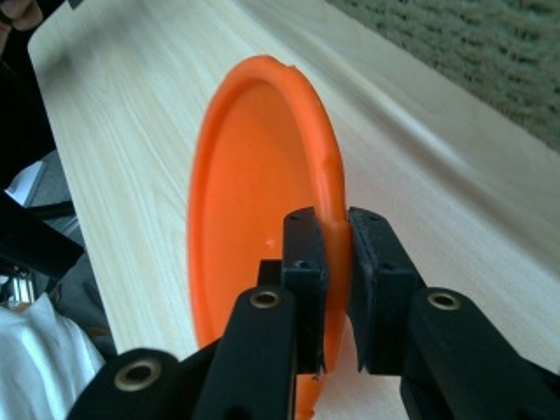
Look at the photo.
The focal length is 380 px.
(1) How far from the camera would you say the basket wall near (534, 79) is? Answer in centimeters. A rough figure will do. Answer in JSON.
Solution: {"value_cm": 14}
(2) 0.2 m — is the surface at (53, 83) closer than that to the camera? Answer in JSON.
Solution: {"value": false}
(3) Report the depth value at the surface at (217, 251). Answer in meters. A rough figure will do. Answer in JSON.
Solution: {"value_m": 0.21}
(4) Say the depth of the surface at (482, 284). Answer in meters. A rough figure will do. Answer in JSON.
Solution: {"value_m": 0.16}
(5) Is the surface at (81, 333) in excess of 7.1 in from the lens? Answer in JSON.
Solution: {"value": true}
